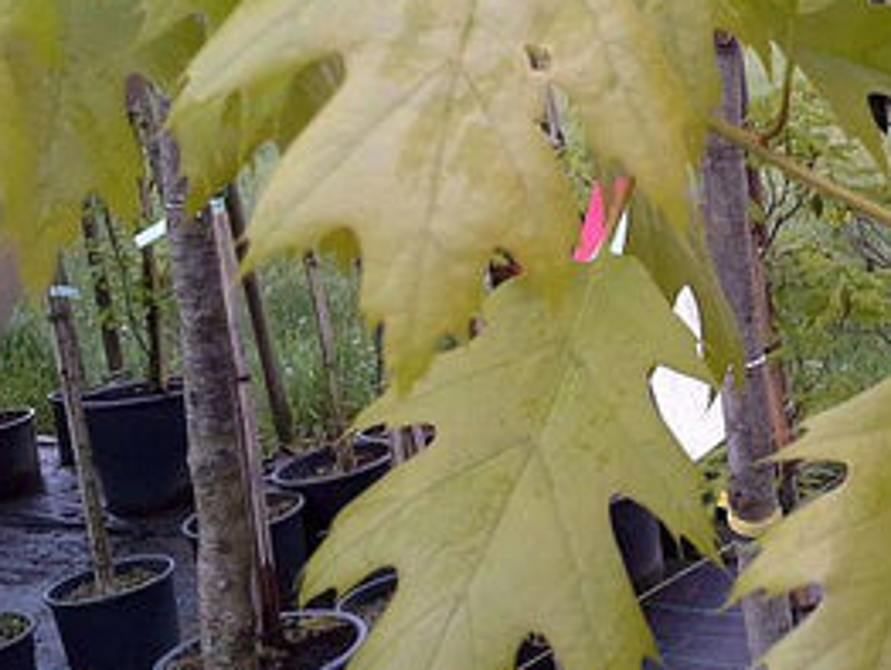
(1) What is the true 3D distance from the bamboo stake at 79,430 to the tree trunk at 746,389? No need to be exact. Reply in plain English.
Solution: Straight-line distance, the bamboo stake at 79,430 to the tree trunk at 746,389: 9 ft.
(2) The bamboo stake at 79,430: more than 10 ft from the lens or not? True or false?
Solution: true
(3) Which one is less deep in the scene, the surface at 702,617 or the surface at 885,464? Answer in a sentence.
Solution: Between the surface at 702,617 and the surface at 885,464, the lens is nearest to the surface at 885,464.
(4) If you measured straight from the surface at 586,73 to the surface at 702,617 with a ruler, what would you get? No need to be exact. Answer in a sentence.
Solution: distance from the surface at 586,73 to the surface at 702,617 is roughly 11 ft
